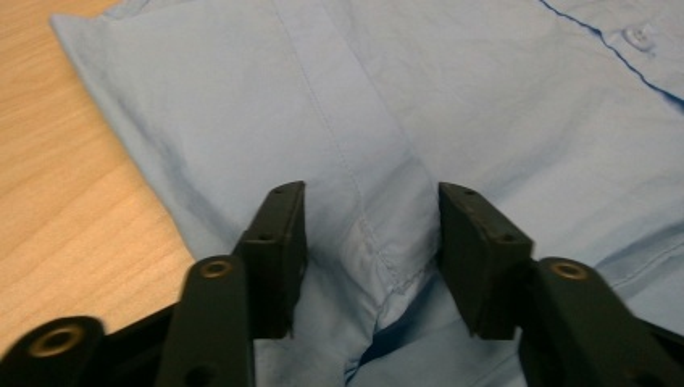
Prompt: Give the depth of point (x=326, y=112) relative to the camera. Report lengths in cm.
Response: 11.6 cm

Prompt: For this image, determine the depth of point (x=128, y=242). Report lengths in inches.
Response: 4.5 in

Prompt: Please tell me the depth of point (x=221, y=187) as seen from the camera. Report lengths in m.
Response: 0.101 m

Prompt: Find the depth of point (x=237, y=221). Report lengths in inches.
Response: 3.8 in

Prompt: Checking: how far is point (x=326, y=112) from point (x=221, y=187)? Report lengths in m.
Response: 0.042 m

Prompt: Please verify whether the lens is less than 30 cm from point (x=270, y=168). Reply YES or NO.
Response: YES

